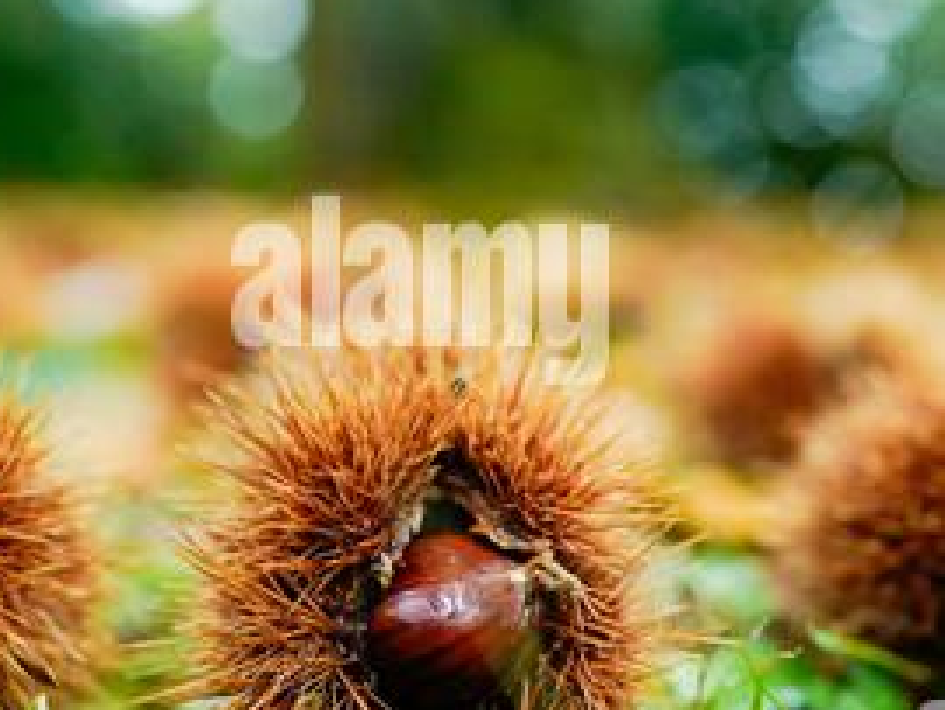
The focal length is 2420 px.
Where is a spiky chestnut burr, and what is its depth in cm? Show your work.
Position in the image: (421, 571)
Opposite edges: (201, 529), (649, 624)
Apparent size = √((649 − 201)² + (624 − 529)²) = 458 px
Actual size ≈ 6.2 cm
Depth = focal length × actual size ÷ apparent size = 2420 × 6.2 ÷ 458 = 32.8 cm
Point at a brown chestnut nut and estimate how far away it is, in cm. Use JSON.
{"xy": [453, 627], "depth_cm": 31.8}
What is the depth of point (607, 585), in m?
0.34
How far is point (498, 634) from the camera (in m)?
0.32
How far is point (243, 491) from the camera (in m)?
0.34
